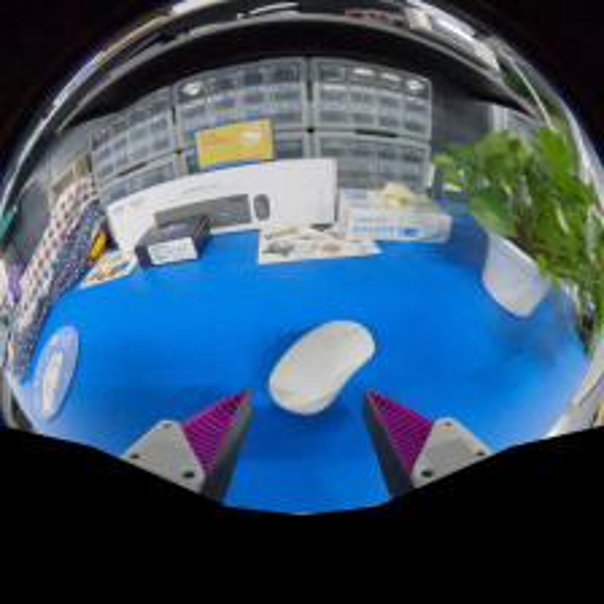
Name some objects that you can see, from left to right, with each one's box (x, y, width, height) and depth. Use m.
- sticker sheet: [81, 251, 57, 38]; 0.427 m
- white keyboard box: [108, 159, 229, 92]; 0.418 m
- small black box: [135, 216, 75, 51]; 0.368 m
- yellow card: [194, 116, 81, 54]; 0.339 m
- sticker sheet: [259, 224, 121, 40]; 0.417 m
- white computer mouse: [270, 321, 105, 94]; 0.199 m

